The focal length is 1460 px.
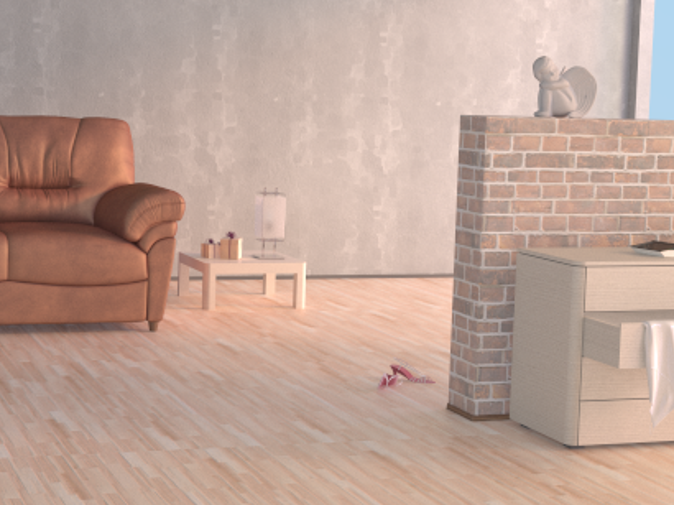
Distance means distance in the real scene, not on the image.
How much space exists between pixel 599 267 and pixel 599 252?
11.2 inches

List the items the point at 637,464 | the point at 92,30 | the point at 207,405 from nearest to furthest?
the point at 637,464 < the point at 207,405 < the point at 92,30

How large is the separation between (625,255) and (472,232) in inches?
20.8

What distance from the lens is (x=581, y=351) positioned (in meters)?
4.73

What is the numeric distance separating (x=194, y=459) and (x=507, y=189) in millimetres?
1475

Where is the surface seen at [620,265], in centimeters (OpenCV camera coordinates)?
(90, 4, 475)

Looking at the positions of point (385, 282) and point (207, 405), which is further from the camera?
point (385, 282)

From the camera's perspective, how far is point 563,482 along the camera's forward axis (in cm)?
438

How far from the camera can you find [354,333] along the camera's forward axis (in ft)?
22.6

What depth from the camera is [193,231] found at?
27.8 ft

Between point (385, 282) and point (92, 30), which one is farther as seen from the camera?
point (385, 282)

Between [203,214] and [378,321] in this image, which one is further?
[203,214]

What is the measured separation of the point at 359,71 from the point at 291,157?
26.1 inches

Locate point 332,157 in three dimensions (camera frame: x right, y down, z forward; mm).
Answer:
(-27, -573, 8754)

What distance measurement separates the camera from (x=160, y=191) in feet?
21.7

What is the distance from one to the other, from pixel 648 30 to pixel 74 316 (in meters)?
4.55

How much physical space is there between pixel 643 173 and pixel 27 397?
234 centimetres

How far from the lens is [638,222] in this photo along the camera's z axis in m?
5.29

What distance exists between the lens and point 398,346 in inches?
259

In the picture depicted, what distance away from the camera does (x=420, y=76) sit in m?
8.91

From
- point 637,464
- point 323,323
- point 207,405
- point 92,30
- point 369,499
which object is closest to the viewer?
point 369,499

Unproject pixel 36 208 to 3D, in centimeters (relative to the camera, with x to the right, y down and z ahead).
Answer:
(-145, -21, 697)

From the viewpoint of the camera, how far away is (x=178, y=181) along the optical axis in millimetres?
8424
